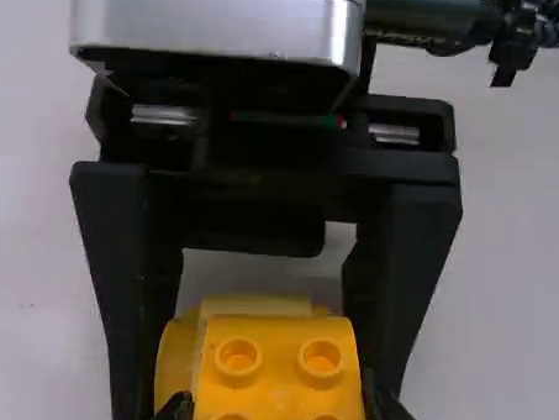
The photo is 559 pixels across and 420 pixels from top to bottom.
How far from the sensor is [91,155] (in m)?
0.257

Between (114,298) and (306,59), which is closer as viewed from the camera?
(306,59)

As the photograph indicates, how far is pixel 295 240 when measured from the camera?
0.155 meters

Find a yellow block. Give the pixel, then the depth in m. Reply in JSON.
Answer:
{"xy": [278, 365], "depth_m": 0.090}

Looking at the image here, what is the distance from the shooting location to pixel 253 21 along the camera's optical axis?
2.71 inches

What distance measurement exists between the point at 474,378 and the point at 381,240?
0.079 metres

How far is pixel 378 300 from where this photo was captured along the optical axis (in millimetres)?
120

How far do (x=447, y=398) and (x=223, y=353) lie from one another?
10.3cm

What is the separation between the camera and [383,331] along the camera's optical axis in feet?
0.390

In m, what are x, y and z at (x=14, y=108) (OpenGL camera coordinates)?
(-0.160, 0.061, -0.292)

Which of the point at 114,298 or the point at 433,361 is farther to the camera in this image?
the point at 433,361

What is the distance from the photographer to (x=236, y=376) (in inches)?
3.32

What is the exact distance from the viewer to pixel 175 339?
0.124 meters

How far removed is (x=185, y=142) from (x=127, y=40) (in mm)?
56

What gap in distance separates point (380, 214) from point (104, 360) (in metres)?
0.113

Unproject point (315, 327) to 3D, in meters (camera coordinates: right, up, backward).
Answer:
(0.007, -0.024, -0.097)

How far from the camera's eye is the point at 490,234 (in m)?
0.215

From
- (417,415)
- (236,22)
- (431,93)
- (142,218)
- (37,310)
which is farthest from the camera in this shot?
(431,93)
